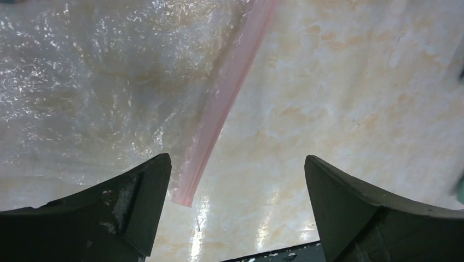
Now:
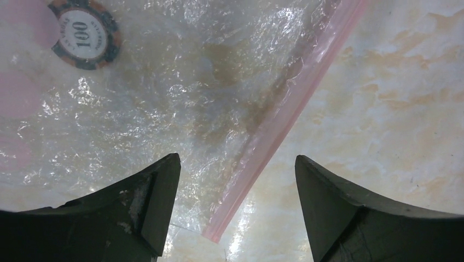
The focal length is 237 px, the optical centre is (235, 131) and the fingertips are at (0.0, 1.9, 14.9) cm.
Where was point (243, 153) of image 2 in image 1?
[205, 104]
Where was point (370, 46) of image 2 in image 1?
out of view
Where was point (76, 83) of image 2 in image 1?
out of view
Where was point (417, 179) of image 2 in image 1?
[358, 118]
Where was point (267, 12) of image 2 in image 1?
out of view
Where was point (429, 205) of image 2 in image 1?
[368, 142]
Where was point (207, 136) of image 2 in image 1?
[163, 87]
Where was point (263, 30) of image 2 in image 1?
out of view
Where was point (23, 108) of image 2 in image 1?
out of view
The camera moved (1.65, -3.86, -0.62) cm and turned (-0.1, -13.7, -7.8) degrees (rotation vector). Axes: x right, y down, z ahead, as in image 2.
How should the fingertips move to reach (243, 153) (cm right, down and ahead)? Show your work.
In image 1: (205, 104)
Lens distortion: small
Corrected for the turn = (205, 104) rotated by (0.1, 13.7, 7.8) degrees = (266, 104)
Shift in y = 104 - 153 = -49 px
Pixels from centre = 104 - 131 = -27 px
Depth = (focal length * move down - pixels from centre * move ahead) / shift = (237 * (-3.86) - (-27) * (-0.62)) / (-49) = (-914.82 - 16.74) / (-49) = -931.56 / (-49) = 19.0 cm
Right of the camera = (x - centre x) * depth / focal length = (243 - 235) * 19.0 / 237 = 0.6 cm
Down from the camera = (y - centre y) * depth / focal length = (153 - 131) * 19.0 / 237 = 1.8 cm
From the fingertips = (right, down, depth) - fingertips = (0.6, 1.8, 19.0) - (0.0, 1.9, 14.9) = (0.6, -0.1, 4.1) cm
Between the fingers? no
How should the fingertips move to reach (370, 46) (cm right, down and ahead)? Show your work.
In image 1: out of view, so can't triangulate
Estimated depth: about 16.1 cm
Right of the camera = (x - centre x) * depth / focal length = (370 - 235) * 16.1 / 237 = 9.2 cm
Down from the camera = (y - centre y) * depth / focal length = (46 - 131) * 16.1 / 237 = -5.8 cm
From the fingertips = (right, down, depth) - fingertips = (9.2, -5.8, 16.1) - (0.0, 1.9, 14.9) = (9.2, -7.7, 1.2) cm
Between the fingers? no
